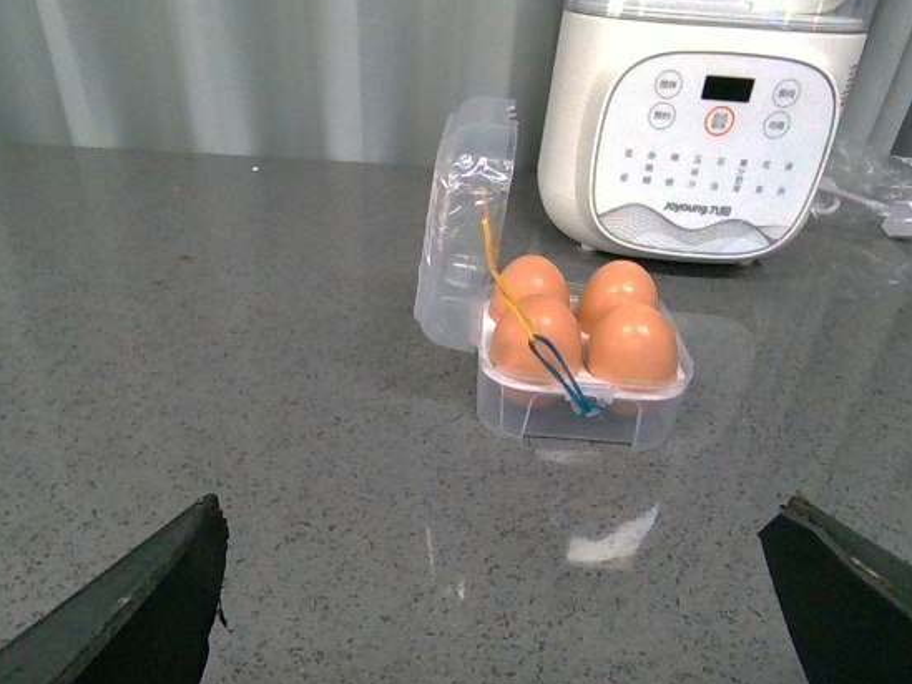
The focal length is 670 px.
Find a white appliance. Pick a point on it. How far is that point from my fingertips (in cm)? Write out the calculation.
Where the fingertips would meet: pixel (494, 521), depth ~ 10.2 cm
White appliance: pixel (700, 85), depth ~ 41.8 cm
Ahead = object depth - fingertip depth = 41.8 - 10.2 = 31.6 cm
Right of the fingertips ~ 15.8 cm
Down from the fingertips ~ -21.0 cm
Distance = sqrt(ahead**2 + right**2 + down**2) = sqrt(31.6**2 + 15.8**2 + (-21.0)**2) = 41.1 cm
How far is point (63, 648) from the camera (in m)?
0.068
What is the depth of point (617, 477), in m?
0.299
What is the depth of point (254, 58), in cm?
68.4
